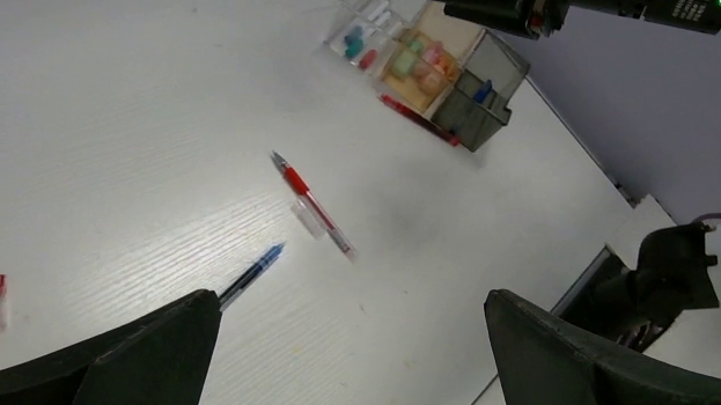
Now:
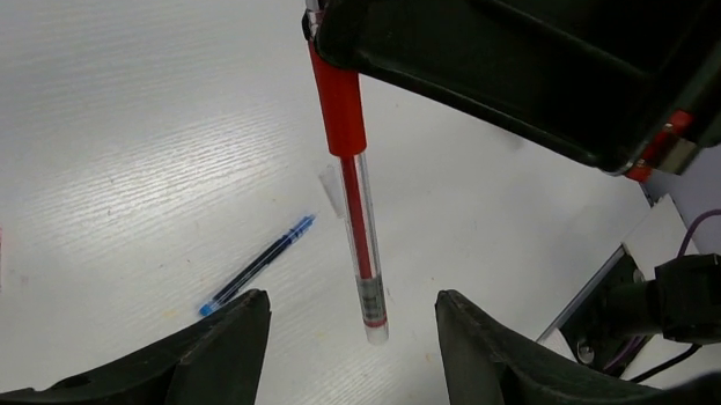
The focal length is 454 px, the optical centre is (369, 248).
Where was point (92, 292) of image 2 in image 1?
[83, 324]
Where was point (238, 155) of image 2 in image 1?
[210, 200]
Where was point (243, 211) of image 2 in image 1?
[217, 246]
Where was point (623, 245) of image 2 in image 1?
[607, 246]
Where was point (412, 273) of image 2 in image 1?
[384, 288]
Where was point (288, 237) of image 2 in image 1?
[259, 265]
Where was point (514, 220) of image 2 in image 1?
[485, 232]
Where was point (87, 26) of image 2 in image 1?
[76, 112]
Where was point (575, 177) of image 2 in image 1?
[546, 188]
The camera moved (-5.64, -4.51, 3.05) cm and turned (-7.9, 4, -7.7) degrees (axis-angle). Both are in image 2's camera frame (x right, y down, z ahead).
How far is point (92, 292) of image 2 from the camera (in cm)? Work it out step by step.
Match in image 1: (83, 324)
Lens distortion: small
With the camera's turn undone = (83, 324) rotated by (7.9, -4, 7.7) degrees = (35, 220)
Disparity in y = 220 − 292 = -72 px
Pixels from centre = 220 − 248 = -28 px
Depth = (focal length × move down − pixels from centre × move ahead) ÷ disparity = (454 × (-4.51) − (-28) × 3.05) ÷ (-72) = (-2047.54 − (-85.4)) ÷ (-72) = -1962.14 ÷ (-72) = 27.3 cm
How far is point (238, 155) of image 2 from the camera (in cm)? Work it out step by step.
Match in image 1: (210, 200)
Lens distortion: small
With the camera's turn undone = (210, 200) rotated by (7.9, -4, 7.7) degrees = (181, 109)
Disparity in x = 181 − 238 = -57 px
Pixels from centre = 181 − 369 = -188 px
Depth = (focal length × move right − pixels from centre × move ahead) ÷ disparity = (454 × (-5.64) − (-188) × 3.05) ÷ (-57) = (-2560.56 − (-573.4)) ÷ (-57) = -1987.16 ÷ (-57) = 34.9 cm
